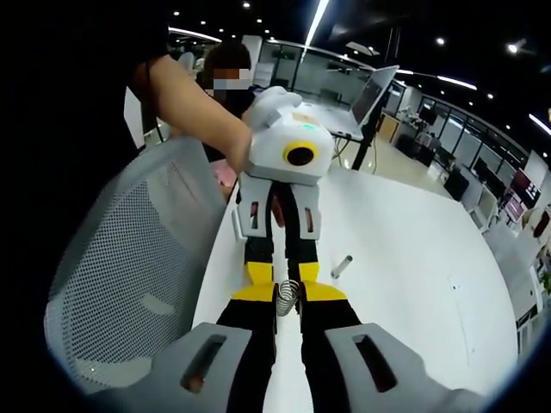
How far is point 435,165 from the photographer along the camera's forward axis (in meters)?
3.813

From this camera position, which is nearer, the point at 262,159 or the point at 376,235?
the point at 262,159

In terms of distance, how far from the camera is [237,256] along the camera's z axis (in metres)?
0.290

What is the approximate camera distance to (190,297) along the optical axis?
233 mm

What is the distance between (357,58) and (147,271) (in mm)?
6203

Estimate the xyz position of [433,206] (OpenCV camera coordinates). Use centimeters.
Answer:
(64.4, 1.5, 58.7)

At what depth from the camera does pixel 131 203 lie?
0.171 m

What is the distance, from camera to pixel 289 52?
3.984 m

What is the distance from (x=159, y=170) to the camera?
0.216 meters

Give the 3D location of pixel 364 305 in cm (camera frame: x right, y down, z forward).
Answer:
(13.8, 17.4, 25.3)

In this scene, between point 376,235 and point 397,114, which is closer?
point 376,235

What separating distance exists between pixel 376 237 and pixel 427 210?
38.0cm

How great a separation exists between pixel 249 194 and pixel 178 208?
0.159m

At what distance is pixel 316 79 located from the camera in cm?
438.4

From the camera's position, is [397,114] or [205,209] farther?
[397,114]

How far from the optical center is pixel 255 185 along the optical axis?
16.9 cm

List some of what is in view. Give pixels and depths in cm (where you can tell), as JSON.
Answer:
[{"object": "mesh office chair", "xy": [129, 257]}, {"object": "spring", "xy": [287, 298], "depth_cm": 11.3}]

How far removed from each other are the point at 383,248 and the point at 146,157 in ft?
1.573
